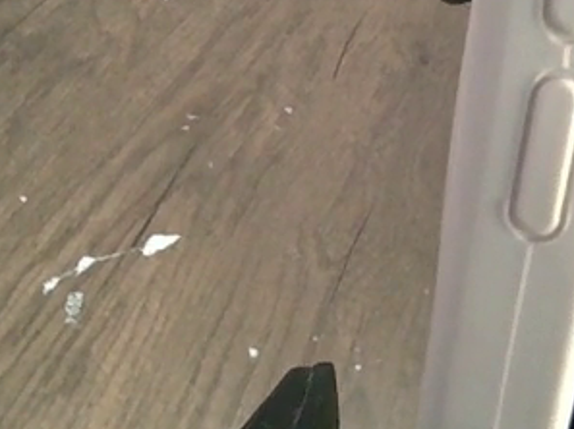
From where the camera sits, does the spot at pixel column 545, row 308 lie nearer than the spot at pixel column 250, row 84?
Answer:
yes
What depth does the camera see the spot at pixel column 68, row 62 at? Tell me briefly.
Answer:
It's 0.412 metres away.
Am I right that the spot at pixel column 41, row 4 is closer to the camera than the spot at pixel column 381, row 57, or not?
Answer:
yes
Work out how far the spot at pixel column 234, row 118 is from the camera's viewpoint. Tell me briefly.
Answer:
The spot at pixel column 234, row 118 sits about 0.443 metres away.
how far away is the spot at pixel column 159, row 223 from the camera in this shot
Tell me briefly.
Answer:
0.390 metres or so.
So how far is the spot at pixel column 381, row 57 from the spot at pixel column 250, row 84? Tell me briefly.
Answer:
Looks like 0.116 metres.
